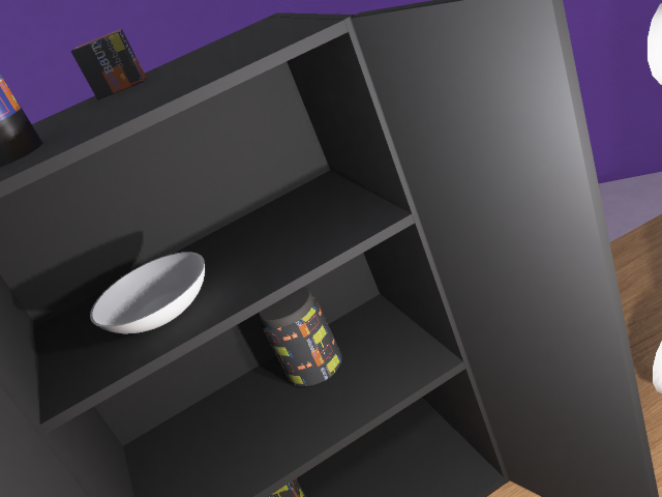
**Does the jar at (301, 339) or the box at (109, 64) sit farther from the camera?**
the jar

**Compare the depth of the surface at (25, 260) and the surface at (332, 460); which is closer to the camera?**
the surface at (25, 260)

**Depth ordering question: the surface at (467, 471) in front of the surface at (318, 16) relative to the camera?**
no

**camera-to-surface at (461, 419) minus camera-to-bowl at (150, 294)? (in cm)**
20.8 cm

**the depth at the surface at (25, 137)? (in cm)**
68.3 cm

